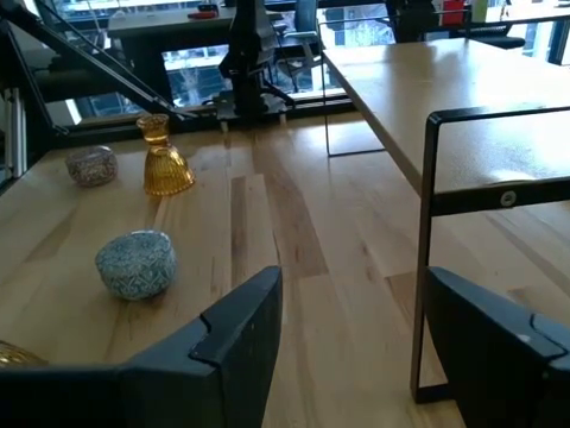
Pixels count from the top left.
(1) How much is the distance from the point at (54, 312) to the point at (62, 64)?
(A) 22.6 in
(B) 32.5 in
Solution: (B) 32.5 in
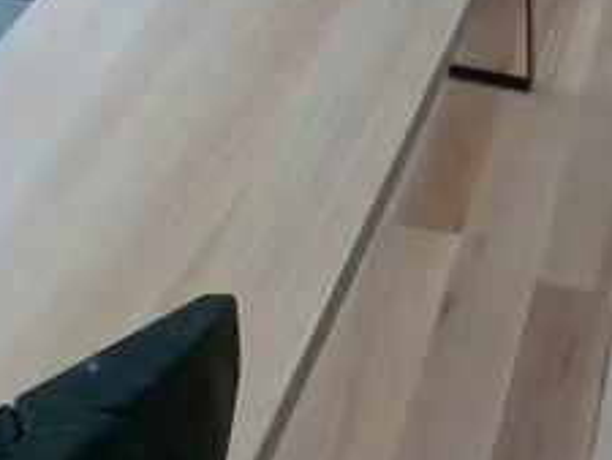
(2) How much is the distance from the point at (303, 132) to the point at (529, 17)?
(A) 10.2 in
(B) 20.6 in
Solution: (A) 10.2 in
